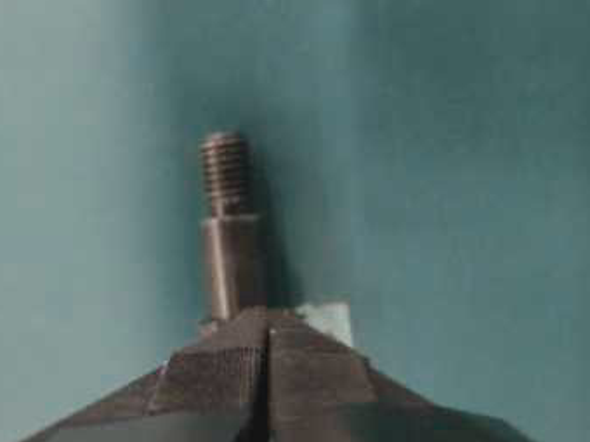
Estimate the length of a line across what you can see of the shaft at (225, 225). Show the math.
Physical size ≈ 1.3 cm
Edge pixels: (203, 227), (258, 223)
Size in the image = √((258 - 203)² + (227 - 223)²) = 55 px
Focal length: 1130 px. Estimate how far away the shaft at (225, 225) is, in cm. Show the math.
Depth = focal length · physical size / size in the image = 1130 · 1.3 / 55 = 26.7 cm
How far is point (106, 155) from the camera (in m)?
0.261
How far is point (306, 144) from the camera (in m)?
0.261
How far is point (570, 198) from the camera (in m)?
0.263
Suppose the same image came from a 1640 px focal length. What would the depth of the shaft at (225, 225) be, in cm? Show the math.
Depth = focal length · physical size / size in the image = 1640 · 1.3 / 55 = 38.8 cm
